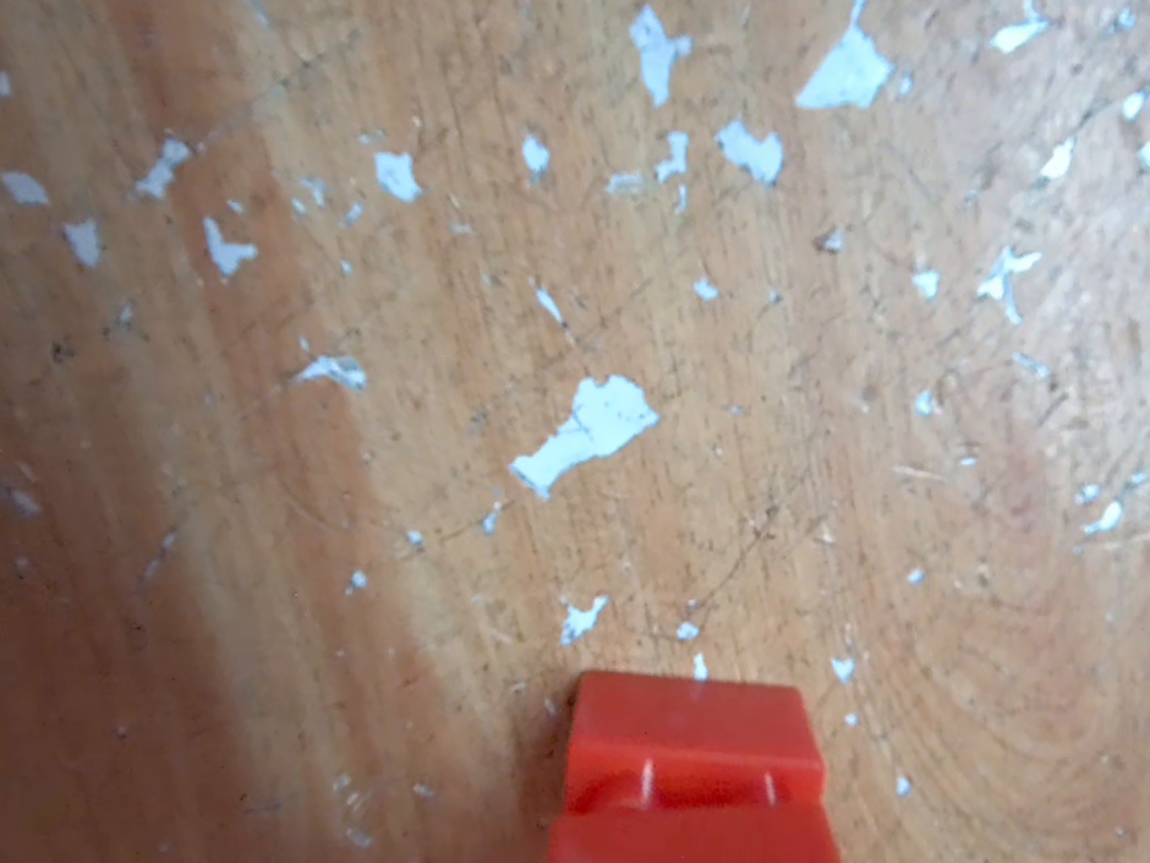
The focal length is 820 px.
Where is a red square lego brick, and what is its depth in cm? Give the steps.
Pixel: (673, 741)
Endpoints: (569, 742), (815, 742)
Size in the image = 815 - 569 = 246 px
Real size ≈ 3.0 cm
Distance = focal length · real size / size in the image = 820 · 3.0 / 246 = 10.0 cm
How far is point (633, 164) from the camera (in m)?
0.10
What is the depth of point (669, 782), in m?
0.10
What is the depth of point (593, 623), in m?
0.11
